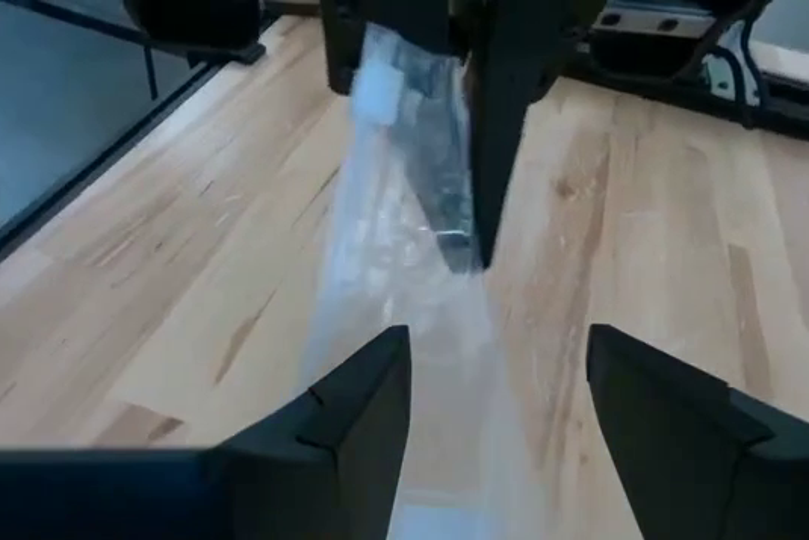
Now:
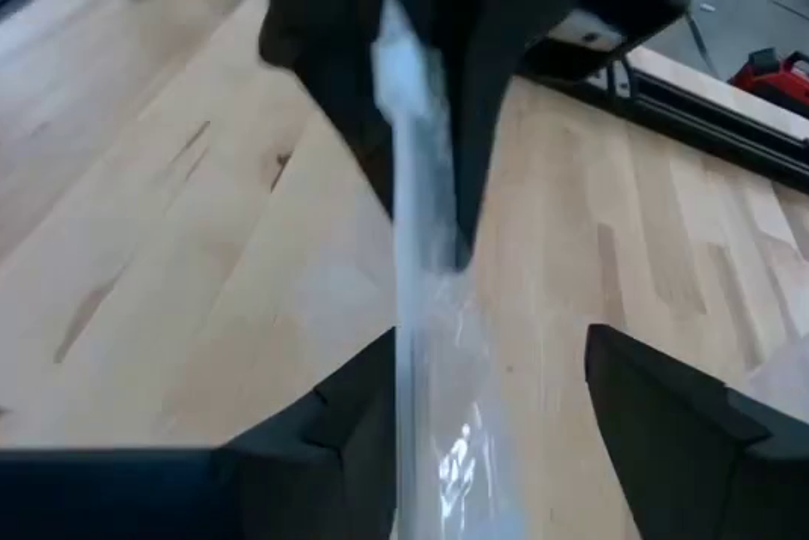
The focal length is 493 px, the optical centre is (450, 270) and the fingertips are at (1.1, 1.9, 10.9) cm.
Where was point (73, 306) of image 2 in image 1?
[228, 337]
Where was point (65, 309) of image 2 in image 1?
[222, 340]
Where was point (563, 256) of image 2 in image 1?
[688, 283]
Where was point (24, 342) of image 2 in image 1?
[192, 366]
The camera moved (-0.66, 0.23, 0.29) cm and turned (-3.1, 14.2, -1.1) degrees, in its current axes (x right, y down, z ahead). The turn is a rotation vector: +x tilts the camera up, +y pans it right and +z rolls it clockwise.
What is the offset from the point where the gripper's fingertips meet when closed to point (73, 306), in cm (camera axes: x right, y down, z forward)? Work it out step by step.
Match in image 1: (228, 337)
Lens distortion: small, but there's too little parallax to triangulate reliably
Estimated depth ≈ 21.3 cm
Right of the camera ≈ -16.5 cm
Down from the camera ≈ 1.6 cm
From the fingertips = (right, down, depth) − fingertips = (-16.5, 1.6, 21.3) − (1.1, 1.9, 10.9) = (-17.6, -0.3, 10.4) cm
Between the fingers? no
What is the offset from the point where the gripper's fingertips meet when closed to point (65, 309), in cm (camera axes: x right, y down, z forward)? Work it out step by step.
Match in image 1: (222, 340)
Lens distortion: small, but there's too little parallax to triangulate reliably
Estimated depth ≈ 21.1 cm
Right of the camera ≈ -16.7 cm
Down from the camera ≈ 1.7 cm
From the fingertips = (right, down, depth) − fingertips = (-16.7, 1.7, 21.1) − (1.1, 1.9, 10.9) = (-17.8, -0.2, 10.2) cm
Between the fingers? no
